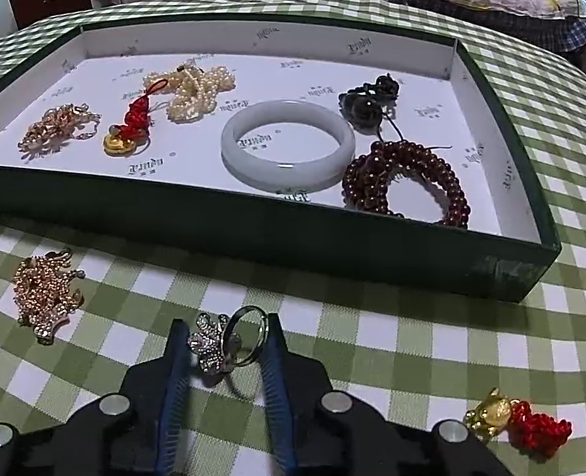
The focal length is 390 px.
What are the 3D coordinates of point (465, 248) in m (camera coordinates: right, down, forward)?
(0.058, 0.003, 0.121)

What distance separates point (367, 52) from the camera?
269mm

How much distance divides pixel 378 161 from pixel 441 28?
1.296 ft

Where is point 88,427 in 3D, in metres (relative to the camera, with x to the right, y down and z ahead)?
(-0.038, 0.037, 0.060)

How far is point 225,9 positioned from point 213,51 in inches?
5.46

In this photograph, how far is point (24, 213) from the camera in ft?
0.51

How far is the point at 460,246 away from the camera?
121 millimetres

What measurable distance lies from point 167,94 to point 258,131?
0.08m

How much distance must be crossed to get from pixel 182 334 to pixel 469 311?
0.11 metres

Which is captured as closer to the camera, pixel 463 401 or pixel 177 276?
pixel 463 401

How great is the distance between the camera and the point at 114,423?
6.4 centimetres

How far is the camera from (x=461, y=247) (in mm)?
121

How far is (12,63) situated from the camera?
0.32 m

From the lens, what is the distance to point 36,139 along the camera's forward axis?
192 mm

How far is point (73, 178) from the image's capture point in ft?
0.42

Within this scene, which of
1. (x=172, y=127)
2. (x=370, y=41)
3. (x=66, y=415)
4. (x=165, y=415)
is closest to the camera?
(x=165, y=415)

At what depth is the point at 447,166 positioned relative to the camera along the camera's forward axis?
181 mm

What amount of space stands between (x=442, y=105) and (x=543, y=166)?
0.08m

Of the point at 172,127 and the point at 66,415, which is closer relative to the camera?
the point at 66,415

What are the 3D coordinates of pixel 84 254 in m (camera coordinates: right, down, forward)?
(-0.087, 0.007, 0.147)

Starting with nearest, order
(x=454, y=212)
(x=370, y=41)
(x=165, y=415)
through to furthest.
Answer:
1. (x=165, y=415)
2. (x=454, y=212)
3. (x=370, y=41)

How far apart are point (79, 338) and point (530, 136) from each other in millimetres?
290

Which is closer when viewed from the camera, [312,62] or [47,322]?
[47,322]
